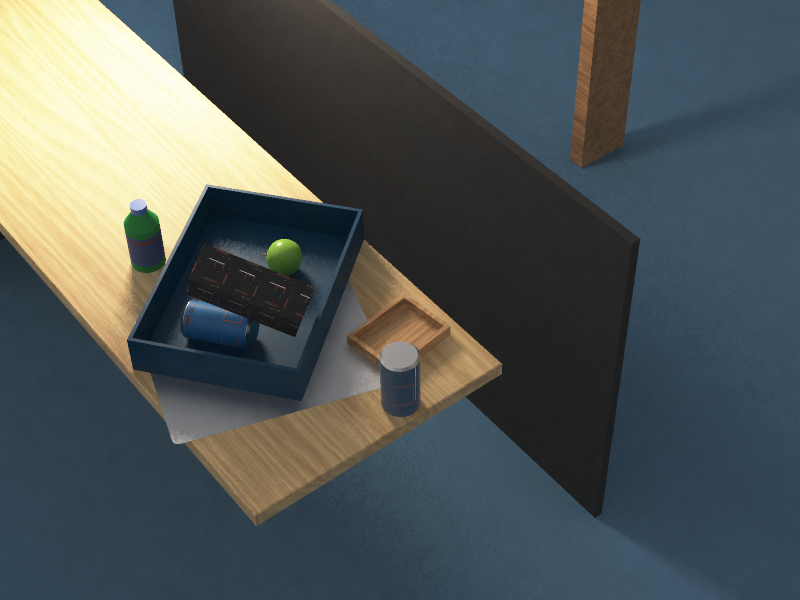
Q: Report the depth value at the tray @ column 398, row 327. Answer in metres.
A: 2.63
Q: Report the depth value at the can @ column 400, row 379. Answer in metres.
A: 2.42
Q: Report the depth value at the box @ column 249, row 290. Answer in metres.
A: 2.49
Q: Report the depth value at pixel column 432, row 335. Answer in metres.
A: 2.59
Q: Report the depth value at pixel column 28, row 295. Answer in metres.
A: 3.65
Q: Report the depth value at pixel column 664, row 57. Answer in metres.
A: 4.26
